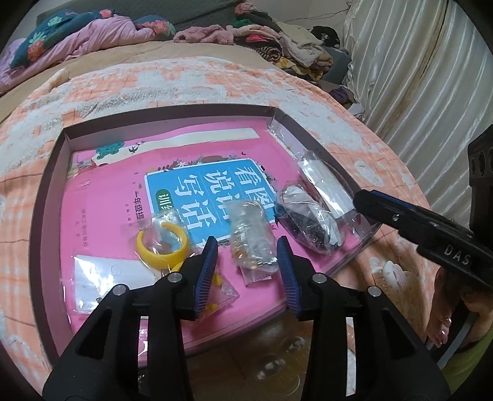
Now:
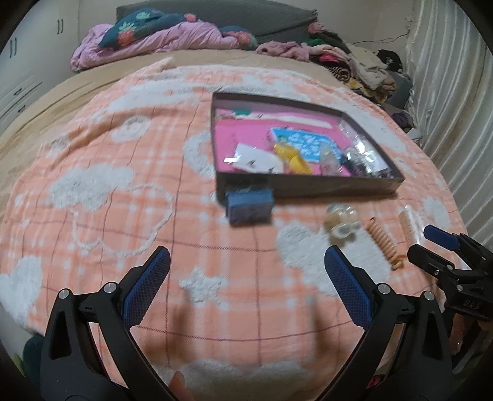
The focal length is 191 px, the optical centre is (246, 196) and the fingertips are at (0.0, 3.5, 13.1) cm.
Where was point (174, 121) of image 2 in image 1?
[23, 197]
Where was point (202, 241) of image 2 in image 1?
out of view
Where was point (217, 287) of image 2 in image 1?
out of view
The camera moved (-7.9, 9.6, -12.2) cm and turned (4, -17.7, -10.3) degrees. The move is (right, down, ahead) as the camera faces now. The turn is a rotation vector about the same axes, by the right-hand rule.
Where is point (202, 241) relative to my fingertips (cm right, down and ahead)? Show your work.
Same point in image 1: out of view, so can't triangulate
Estimated depth ≈ 16.7 cm
Right of the camera ≈ -3.9 cm
Down from the camera ≈ 4.1 cm
Offset = (right, down, depth) - fingertips = (-3.9, 4.1, 16.7) - (0.0, 3.5, 13.1) = (-3.9, 0.6, 3.6) cm
Would the fingertips close on that exact spot? no
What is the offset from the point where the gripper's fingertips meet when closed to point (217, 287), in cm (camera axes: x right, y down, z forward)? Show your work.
Same point in image 1: out of view, so can't triangulate
Estimated depth ≈ 14.4 cm
Right of the camera ≈ -2.4 cm
Down from the camera ≈ 7.5 cm
Offset = (right, down, depth) - fingertips = (-2.4, 7.5, 14.4) - (0.0, 3.5, 13.1) = (-2.4, 4.0, 1.3) cm
Would the fingertips close on that exact spot? no
